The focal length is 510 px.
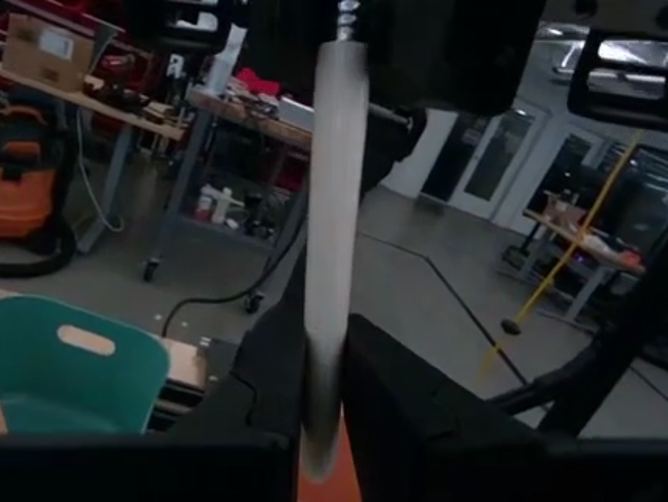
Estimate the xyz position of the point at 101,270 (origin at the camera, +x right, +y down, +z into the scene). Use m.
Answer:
(-1.181, 0.099, 2.450)

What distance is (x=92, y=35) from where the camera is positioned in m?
2.435

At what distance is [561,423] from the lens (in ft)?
2.110

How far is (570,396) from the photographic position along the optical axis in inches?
24.81

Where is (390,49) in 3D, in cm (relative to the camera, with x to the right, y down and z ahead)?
(1.0, -3.5, 9.0)

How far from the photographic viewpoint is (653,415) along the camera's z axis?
3714mm

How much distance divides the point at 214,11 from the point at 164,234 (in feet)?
8.509

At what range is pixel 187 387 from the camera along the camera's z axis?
62.5cm

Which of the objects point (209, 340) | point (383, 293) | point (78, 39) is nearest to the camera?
point (209, 340)

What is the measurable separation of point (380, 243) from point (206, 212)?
7.631 feet

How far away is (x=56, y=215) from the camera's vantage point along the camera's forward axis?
7.998 feet

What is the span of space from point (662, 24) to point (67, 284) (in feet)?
8.063

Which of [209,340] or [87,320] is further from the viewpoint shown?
[209,340]

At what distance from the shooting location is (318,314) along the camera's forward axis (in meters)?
0.096

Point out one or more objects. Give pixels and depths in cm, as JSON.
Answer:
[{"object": "white handle", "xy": [315, 413], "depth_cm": 9.8}]

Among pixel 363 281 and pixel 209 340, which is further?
pixel 363 281

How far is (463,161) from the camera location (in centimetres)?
562.6

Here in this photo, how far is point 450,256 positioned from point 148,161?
309.3 centimetres
